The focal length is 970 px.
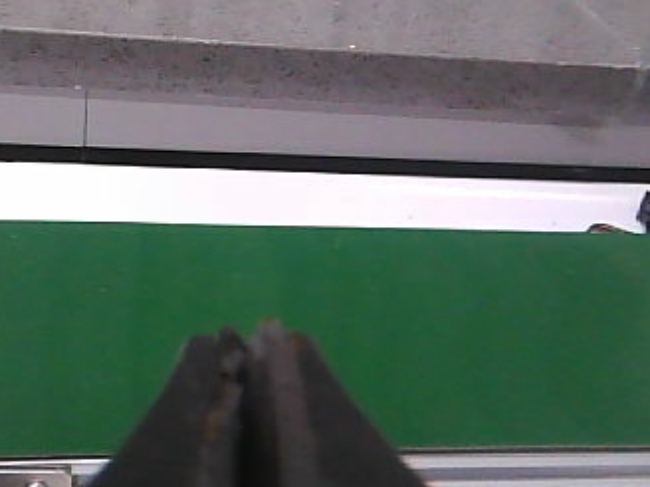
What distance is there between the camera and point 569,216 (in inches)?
26.78

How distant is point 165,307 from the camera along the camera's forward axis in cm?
42.4

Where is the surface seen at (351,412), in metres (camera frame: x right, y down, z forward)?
(0.003, 0.017, 0.098)

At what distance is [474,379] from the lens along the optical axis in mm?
416

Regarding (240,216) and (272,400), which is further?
(240,216)

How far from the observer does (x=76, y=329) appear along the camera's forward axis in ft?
1.319

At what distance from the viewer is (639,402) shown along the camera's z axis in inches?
16.52

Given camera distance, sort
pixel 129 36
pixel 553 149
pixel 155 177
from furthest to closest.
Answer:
pixel 553 149 > pixel 155 177 > pixel 129 36

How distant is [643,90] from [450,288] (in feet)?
0.979

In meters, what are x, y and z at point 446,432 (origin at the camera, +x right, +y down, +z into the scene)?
(0.046, 0.073, 0.387)

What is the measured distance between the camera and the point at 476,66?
650 millimetres

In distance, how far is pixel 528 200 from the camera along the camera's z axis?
690mm

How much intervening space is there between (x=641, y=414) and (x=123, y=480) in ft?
1.193

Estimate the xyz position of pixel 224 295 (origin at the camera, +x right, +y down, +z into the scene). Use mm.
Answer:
(-45, 24, 437)

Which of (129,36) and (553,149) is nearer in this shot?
(129,36)

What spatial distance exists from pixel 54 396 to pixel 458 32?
1.388ft

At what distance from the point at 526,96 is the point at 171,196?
251mm

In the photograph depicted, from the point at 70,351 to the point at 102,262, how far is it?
0.063 meters

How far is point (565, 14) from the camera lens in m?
0.747

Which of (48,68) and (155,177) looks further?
(155,177)

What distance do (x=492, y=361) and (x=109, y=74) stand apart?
0.316 m

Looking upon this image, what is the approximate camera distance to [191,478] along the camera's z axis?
84mm

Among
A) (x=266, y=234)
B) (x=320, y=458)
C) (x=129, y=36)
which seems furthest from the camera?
(x=129, y=36)
